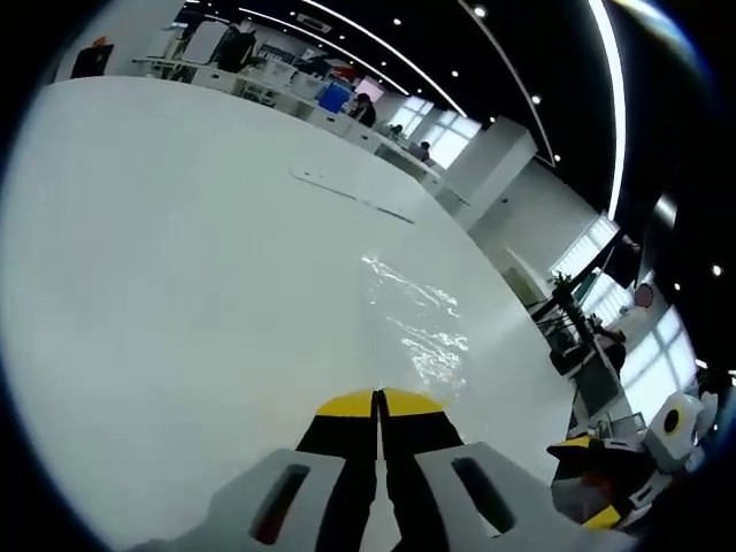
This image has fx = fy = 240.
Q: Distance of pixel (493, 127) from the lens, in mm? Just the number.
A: 3267
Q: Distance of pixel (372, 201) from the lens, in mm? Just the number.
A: 510
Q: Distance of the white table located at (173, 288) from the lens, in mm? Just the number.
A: 133
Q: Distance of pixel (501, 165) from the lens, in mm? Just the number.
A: 3122
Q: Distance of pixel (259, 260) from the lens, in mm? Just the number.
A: 208
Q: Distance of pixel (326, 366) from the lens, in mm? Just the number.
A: 175
